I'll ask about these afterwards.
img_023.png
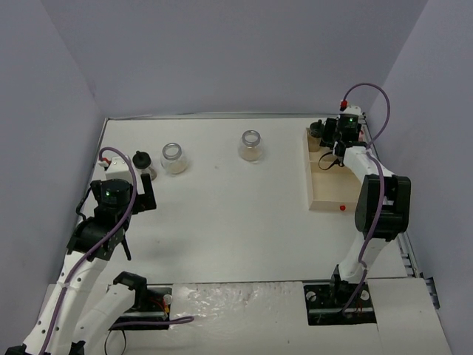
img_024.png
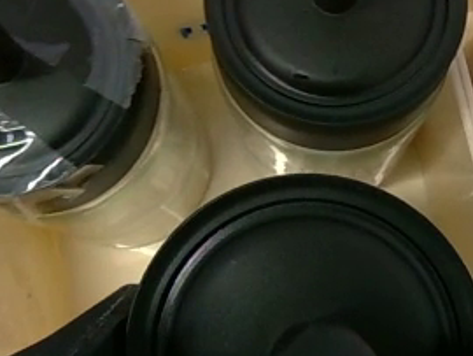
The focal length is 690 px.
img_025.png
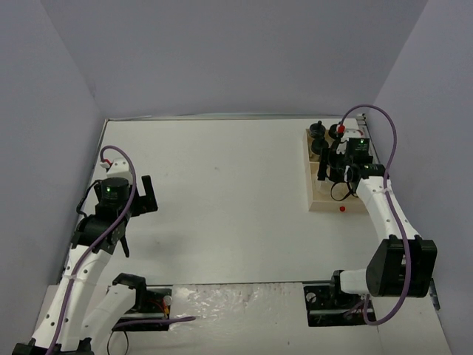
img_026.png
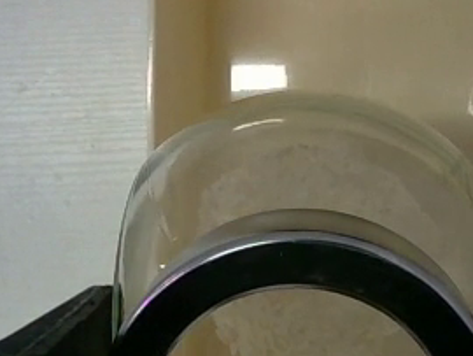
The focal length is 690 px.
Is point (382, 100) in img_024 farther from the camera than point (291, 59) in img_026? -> No
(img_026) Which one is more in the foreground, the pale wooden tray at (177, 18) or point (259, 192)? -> point (259, 192)
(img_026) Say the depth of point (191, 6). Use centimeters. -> 25.0
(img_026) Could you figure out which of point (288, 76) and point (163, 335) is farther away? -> point (288, 76)
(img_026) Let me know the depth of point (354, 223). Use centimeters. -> 11.0
